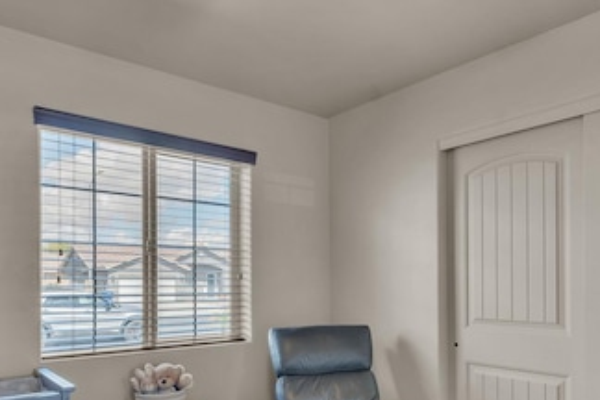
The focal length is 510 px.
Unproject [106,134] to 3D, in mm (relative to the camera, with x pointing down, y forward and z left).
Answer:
(-317, 2639, 984)

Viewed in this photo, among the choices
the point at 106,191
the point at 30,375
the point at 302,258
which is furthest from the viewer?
the point at 302,258

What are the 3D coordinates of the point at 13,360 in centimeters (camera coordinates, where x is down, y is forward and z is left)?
(74, 223, 132)

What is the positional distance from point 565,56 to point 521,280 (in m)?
1.06

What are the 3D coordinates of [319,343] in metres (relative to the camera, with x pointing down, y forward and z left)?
(0.81, 2.74, -0.11)

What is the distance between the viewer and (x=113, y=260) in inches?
104

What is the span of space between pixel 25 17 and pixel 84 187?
778 millimetres

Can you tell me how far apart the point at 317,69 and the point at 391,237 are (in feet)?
3.52

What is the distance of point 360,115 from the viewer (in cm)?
345

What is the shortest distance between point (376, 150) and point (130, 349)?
1.90 m

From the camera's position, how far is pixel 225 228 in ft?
10.3

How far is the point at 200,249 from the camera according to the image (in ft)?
9.82

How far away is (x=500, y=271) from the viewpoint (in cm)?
263

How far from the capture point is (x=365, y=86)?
10.3 ft

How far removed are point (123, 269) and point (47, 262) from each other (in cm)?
37

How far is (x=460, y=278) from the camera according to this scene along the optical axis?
281 cm

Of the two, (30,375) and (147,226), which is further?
(147,226)

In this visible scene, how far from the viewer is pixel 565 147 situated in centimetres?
245

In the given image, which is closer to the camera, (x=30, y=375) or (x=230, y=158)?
(x=30, y=375)

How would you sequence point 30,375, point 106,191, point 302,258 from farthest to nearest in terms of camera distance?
point 302,258
point 106,191
point 30,375

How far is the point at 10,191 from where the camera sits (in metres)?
2.35

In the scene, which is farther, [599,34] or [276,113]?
[276,113]

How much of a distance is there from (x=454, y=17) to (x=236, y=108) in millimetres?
1377
